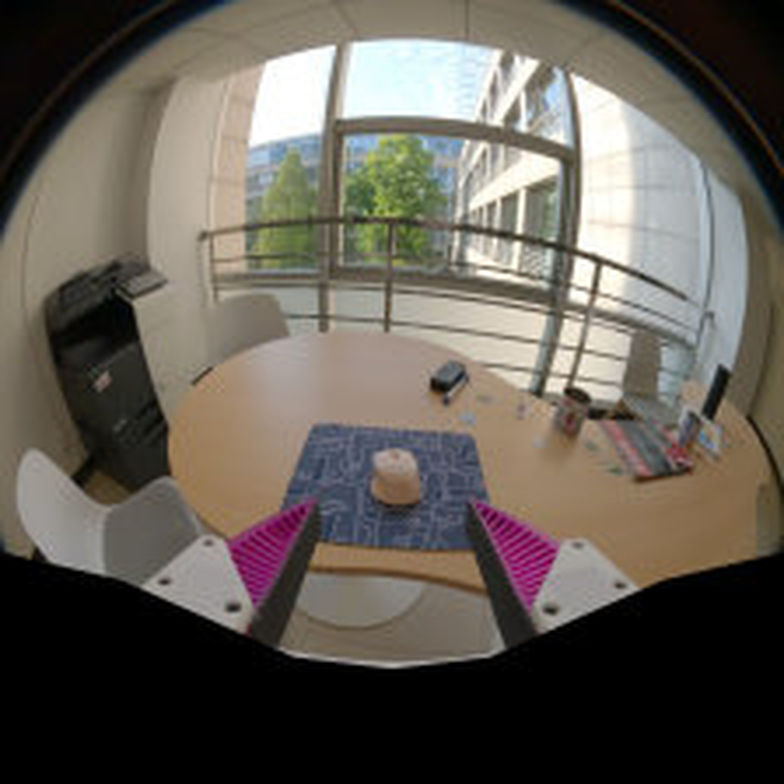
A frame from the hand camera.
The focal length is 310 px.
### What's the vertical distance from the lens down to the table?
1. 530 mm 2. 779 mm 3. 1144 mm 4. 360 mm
4

